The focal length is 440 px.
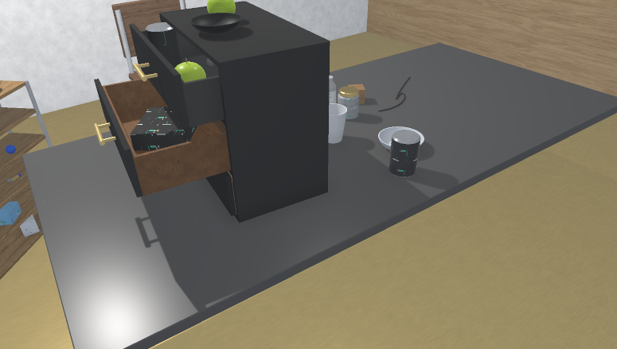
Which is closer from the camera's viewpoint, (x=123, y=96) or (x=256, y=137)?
(x=256, y=137)

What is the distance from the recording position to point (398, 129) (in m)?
1.370

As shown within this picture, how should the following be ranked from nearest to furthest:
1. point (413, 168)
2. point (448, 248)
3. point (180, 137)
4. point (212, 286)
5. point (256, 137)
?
point (212, 286), point (256, 137), point (180, 137), point (413, 168), point (448, 248)

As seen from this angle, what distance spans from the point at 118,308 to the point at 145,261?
0.418 feet

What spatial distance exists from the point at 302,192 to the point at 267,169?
132mm

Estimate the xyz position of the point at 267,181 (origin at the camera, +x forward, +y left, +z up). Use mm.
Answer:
(1030, 94, -17)

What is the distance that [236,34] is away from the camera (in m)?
0.989

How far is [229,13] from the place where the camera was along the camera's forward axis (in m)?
1.040

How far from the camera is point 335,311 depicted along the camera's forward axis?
1716mm

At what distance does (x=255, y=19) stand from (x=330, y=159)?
43.5 cm

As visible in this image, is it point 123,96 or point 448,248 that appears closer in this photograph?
point 123,96

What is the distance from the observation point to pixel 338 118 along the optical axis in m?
1.302

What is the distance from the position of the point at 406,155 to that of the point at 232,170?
0.461 metres

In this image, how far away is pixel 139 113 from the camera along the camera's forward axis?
1.233 metres

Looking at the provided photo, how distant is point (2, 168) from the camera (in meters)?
1.840

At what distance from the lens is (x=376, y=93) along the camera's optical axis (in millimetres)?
1674

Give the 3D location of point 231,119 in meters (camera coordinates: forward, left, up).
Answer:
(0.904, 0.158, 0.112)

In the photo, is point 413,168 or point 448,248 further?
point 448,248

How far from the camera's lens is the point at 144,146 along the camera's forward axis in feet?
3.445

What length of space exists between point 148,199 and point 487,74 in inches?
55.54

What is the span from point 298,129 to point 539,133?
837 mm

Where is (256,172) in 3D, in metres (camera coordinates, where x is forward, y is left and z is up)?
(1.001, 0.117, 0.005)

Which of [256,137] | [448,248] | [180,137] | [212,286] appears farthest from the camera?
[448,248]
